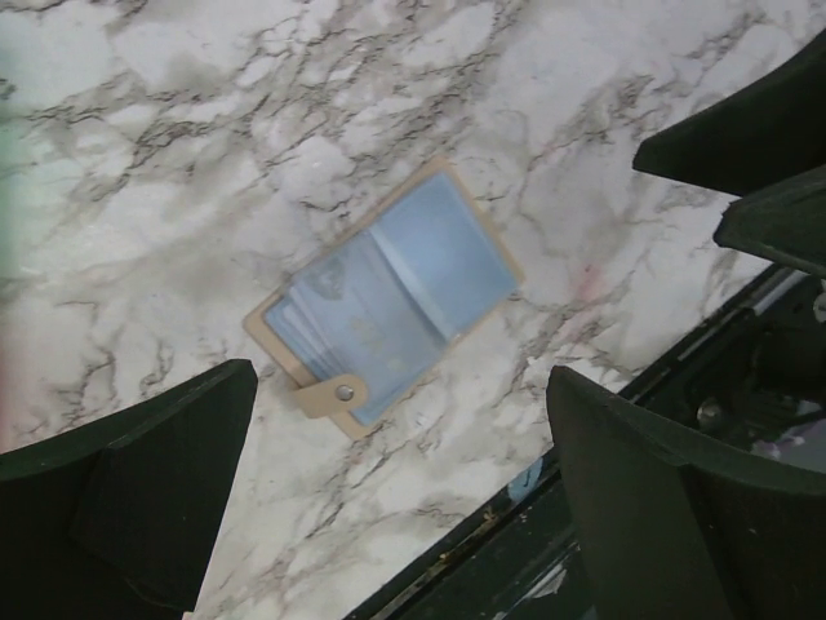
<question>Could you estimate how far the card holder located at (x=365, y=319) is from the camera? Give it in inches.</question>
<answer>11.9 inches.</answer>
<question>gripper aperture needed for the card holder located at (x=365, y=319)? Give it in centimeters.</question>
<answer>9.7 centimeters.</answer>
